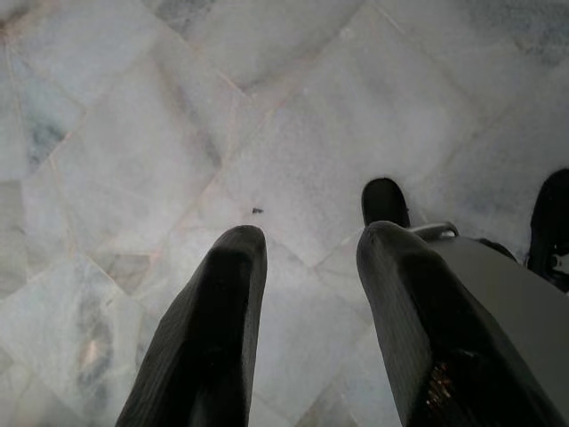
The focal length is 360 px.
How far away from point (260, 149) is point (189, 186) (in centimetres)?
15.7

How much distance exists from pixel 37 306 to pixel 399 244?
0.955m

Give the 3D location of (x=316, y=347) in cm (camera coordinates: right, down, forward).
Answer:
(5.7, 25.2, 68.4)

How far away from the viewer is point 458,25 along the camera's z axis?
576mm

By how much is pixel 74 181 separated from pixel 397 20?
688 millimetres

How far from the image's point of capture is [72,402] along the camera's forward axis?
0.828m

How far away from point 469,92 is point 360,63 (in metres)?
0.183

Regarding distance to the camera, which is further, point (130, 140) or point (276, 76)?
point (130, 140)

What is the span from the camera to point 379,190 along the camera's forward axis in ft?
2.011

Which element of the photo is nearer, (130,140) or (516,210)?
(516,210)

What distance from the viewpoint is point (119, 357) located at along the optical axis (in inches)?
30.71

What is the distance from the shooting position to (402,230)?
93mm

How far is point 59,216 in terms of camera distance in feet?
2.513

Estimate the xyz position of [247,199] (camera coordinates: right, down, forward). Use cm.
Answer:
(-7.1, -2.7, 67.4)

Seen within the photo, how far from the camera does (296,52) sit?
0.624 m

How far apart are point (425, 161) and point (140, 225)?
1.812 ft

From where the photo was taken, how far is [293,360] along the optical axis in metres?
0.697

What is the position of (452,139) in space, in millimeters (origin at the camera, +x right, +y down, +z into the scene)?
(275, -124, 595)

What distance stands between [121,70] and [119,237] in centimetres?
32.9

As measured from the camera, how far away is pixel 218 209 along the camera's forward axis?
687 millimetres
